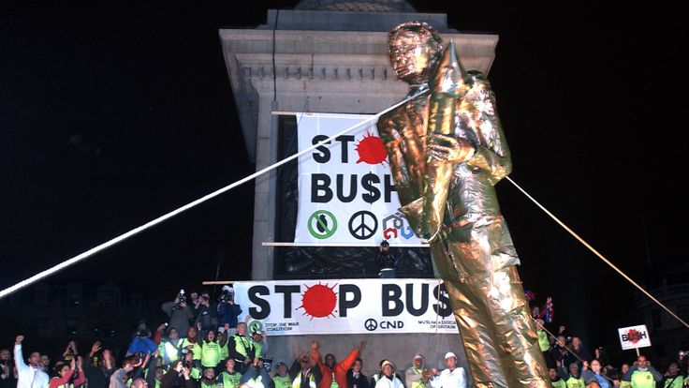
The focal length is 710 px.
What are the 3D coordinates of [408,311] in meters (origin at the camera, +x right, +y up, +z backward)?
(1.07, -1.97, -11.90)

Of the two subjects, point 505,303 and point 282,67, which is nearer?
point 505,303

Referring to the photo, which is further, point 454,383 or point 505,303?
point 454,383

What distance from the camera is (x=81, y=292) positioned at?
230 ft

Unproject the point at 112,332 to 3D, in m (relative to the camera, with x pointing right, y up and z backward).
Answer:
(-22.26, -13.27, -68.25)

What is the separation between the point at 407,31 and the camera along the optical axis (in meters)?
4.26

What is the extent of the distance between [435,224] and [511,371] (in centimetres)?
89

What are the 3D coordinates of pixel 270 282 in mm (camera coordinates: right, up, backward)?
(-1248, -1484, -11914)

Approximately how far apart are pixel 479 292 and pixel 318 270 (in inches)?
335

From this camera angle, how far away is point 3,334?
39.0 metres

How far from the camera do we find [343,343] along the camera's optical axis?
38.7 ft

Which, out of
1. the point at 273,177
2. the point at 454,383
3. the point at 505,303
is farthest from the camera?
the point at 273,177

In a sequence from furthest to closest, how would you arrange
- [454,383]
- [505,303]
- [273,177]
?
[273,177] → [454,383] → [505,303]

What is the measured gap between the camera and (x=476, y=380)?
4.12 m

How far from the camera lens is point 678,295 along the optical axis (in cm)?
5288

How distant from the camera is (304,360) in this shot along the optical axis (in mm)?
10836

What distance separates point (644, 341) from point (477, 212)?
1044 cm

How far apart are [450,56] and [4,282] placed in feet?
169

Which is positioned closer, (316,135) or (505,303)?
(505,303)

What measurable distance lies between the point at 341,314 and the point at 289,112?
3.91 meters

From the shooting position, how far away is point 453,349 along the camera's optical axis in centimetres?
1191

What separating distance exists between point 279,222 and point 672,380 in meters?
7.17

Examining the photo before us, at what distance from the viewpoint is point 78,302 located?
68.8 m
